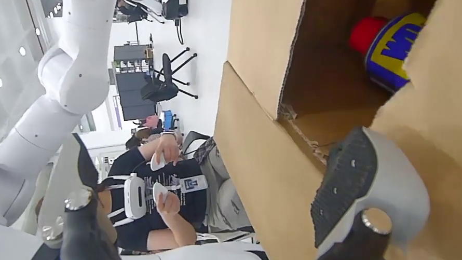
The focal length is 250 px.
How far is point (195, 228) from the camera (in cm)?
108.7
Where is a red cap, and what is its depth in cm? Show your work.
Pixel: (365, 32)
Opposite edges: (354, 48), (375, 16)
Apparent span = sqrt((375 - 354)^2 + (48 - 16)^2) = 38 px
Physical span ≈ 3.3 cm
Distance = focal length * physical span / apparent span = 250 * 3.3 / 38 = 21.7 cm
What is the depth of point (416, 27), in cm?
17.3
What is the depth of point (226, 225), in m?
1.02
